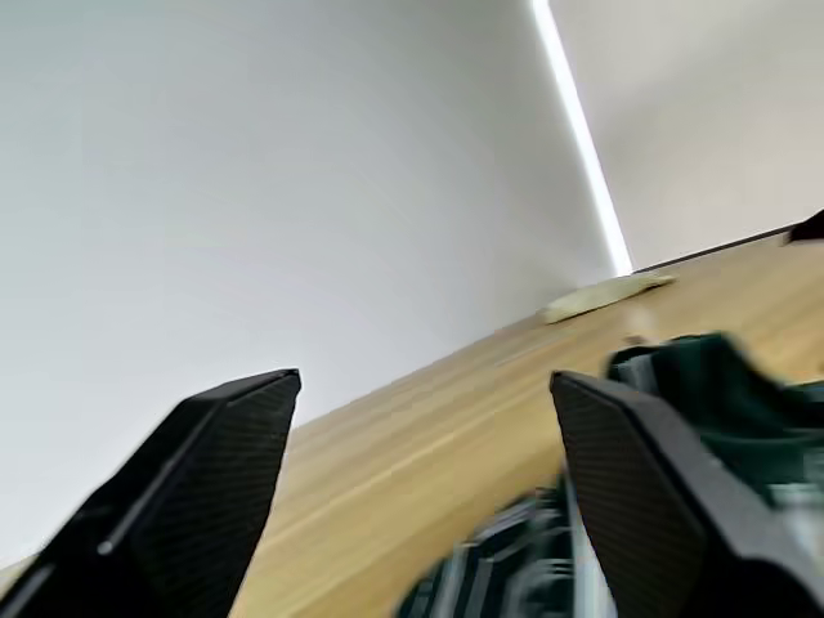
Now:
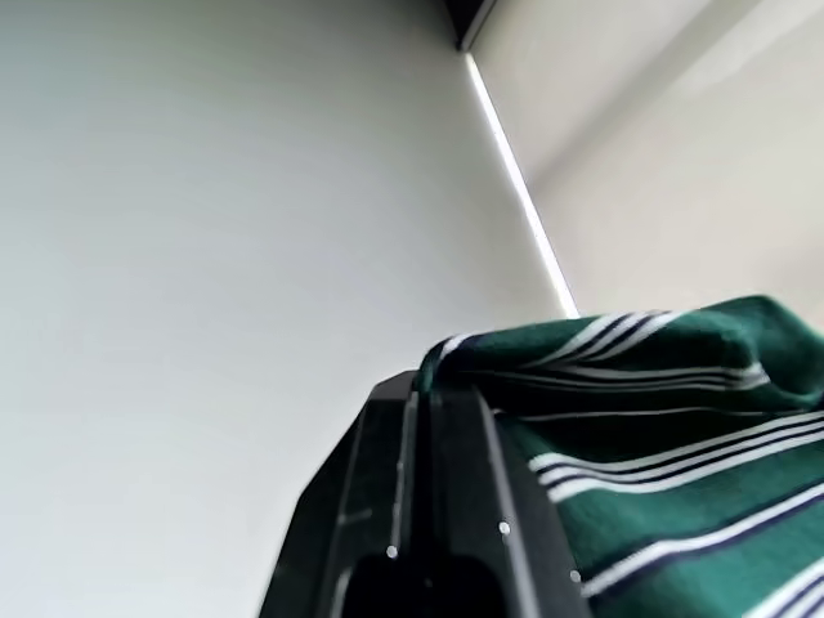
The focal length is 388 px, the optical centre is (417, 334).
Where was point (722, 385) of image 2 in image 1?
on the gripper
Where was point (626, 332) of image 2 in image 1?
moved
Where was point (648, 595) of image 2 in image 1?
on the gripper
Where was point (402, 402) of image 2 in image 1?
on the gripper
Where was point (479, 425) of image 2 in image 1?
on the gripper
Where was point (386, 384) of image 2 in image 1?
on the gripper
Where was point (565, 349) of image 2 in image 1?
moved
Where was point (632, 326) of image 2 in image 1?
moved
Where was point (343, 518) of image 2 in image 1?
on the gripper
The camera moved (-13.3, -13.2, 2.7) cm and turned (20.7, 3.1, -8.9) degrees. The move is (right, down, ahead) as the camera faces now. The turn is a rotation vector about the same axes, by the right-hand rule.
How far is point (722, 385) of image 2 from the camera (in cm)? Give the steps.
In image 1: it moves with the camera, so can't triangulate
Estimated depth ≈ 9.6 cm
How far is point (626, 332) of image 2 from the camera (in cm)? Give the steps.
In image 1: it moved, so can't triangulate
Estimated depth ≈ 8.5 cm
